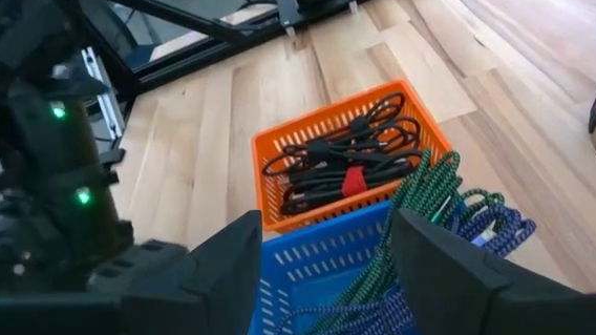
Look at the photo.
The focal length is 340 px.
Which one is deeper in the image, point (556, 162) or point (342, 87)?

point (342, 87)

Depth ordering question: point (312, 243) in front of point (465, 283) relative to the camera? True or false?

false

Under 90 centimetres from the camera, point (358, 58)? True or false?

true

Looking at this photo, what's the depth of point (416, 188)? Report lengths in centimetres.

20.9

